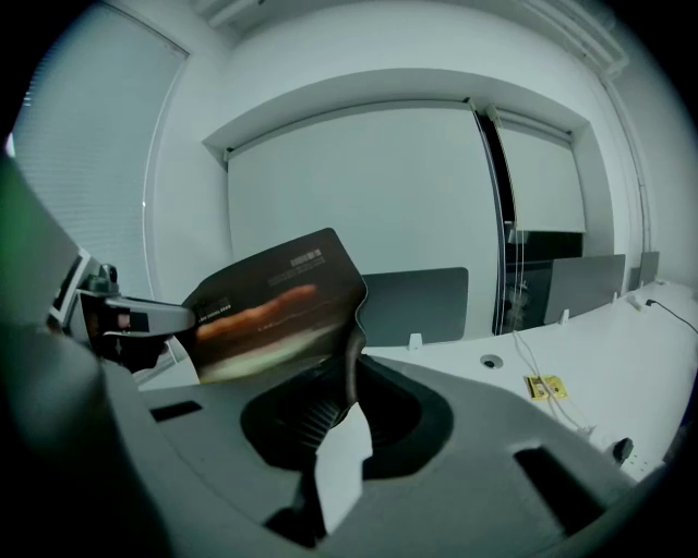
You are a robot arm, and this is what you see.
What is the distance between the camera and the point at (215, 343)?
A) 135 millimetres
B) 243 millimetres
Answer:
A
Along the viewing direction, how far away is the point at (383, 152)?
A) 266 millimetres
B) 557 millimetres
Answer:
B
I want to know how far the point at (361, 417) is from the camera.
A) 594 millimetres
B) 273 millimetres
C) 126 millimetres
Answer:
B
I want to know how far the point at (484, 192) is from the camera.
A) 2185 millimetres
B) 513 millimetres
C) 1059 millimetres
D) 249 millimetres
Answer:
B
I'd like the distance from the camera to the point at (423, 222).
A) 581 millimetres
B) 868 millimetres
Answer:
A
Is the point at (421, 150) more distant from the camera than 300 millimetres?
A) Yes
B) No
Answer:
A
